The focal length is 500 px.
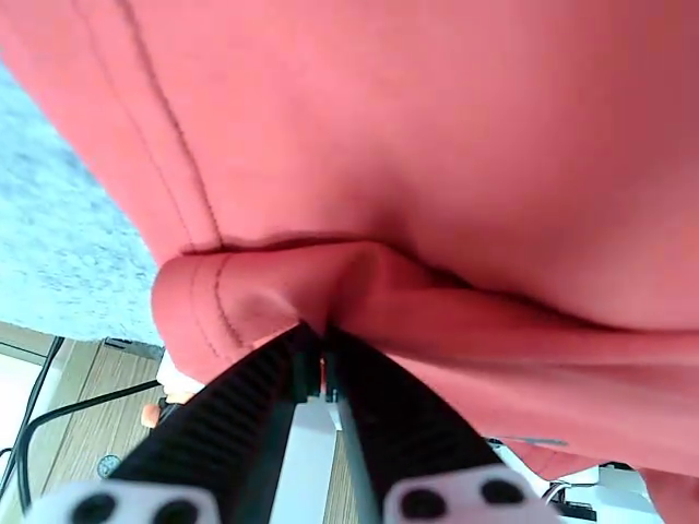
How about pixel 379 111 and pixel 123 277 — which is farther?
pixel 123 277

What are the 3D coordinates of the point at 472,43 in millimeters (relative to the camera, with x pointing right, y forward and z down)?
(19, 70, -30)

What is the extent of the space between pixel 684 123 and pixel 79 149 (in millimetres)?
108

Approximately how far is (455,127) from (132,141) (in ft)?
0.204

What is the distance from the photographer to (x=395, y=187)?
10.2 centimetres

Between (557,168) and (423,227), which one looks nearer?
(557,168)

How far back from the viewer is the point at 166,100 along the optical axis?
9.0 cm

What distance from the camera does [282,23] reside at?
0.237 feet

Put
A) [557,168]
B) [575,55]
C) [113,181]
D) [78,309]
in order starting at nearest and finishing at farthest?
[575,55], [557,168], [113,181], [78,309]

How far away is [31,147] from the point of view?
10.0 centimetres

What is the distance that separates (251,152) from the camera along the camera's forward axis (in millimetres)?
99

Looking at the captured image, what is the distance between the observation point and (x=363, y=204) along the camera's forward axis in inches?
4.25

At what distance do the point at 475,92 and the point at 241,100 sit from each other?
4.0 centimetres

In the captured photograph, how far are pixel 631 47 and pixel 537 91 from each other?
0.042 ft

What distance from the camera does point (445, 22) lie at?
6.8cm

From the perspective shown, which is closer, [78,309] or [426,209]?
[426,209]

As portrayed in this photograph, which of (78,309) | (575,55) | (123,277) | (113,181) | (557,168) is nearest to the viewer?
(575,55)

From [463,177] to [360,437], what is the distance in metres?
0.052

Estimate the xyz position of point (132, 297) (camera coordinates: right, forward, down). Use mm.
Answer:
(-70, 171, 14)

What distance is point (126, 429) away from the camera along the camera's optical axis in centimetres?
165.5

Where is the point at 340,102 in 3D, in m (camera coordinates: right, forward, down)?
(0.001, 0.085, -0.026)

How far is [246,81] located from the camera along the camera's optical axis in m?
0.084

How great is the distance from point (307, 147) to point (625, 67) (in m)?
0.053
